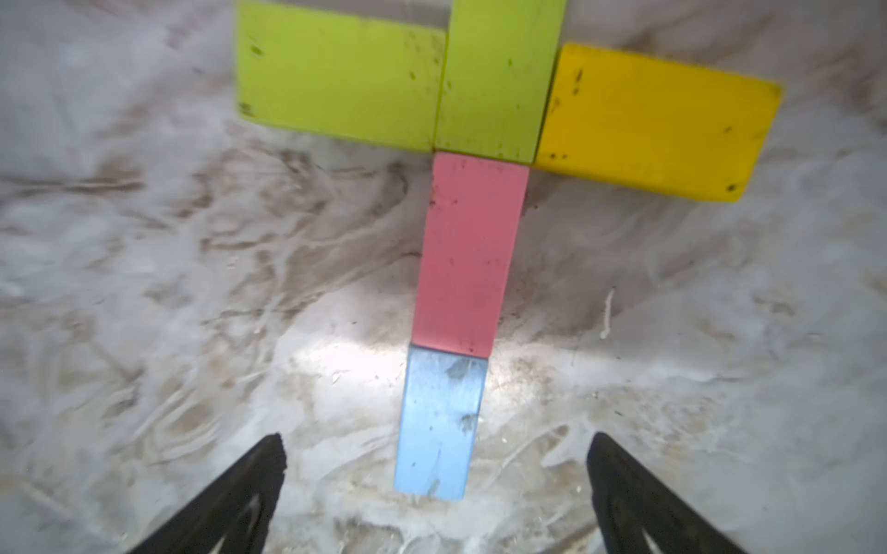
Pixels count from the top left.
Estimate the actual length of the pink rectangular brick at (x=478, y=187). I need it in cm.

6.0

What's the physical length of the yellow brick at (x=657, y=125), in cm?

6.0

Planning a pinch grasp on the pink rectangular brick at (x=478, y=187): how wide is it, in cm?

2.8

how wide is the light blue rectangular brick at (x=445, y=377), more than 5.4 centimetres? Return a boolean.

False

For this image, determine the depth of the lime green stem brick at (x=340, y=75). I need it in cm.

8.8

